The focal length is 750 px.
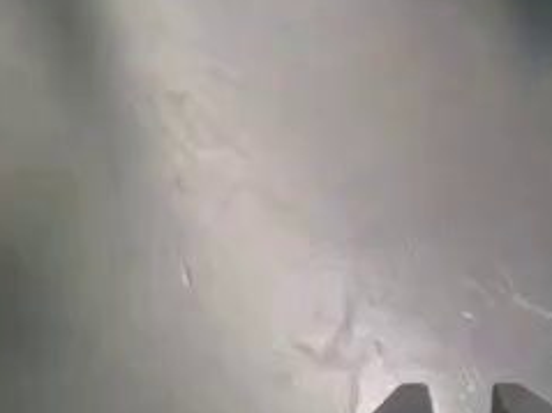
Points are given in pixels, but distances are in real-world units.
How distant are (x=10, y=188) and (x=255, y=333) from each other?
0.13 meters

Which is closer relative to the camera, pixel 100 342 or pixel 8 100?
pixel 100 342

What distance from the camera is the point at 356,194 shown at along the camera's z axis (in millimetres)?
342

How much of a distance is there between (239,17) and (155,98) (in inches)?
2.63

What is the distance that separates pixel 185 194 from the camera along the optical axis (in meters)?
0.35

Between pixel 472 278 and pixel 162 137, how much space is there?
15.6 centimetres

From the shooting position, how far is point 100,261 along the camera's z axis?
1.077 ft

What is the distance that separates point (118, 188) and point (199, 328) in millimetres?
79

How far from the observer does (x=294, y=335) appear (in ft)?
1.00

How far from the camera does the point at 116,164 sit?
0.36m

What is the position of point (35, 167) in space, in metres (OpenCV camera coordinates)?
(-0.105, -0.016, 0.356)

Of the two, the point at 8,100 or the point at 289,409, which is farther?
the point at 8,100

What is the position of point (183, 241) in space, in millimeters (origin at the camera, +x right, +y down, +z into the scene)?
(-38, 16, 332)

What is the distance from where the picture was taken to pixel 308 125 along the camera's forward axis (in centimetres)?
36.6

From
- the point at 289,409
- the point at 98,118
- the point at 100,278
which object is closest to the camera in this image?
the point at 289,409

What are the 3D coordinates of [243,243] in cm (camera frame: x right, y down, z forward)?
(-1.3, 1.7, 33.0)

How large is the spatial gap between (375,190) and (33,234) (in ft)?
0.49

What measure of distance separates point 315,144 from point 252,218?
1.96 inches

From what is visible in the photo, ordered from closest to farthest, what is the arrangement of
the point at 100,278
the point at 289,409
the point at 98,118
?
1. the point at 289,409
2. the point at 100,278
3. the point at 98,118

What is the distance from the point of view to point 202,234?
33.4cm

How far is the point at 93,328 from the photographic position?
0.31m

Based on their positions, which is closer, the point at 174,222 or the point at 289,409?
the point at 289,409

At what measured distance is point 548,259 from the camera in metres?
0.32
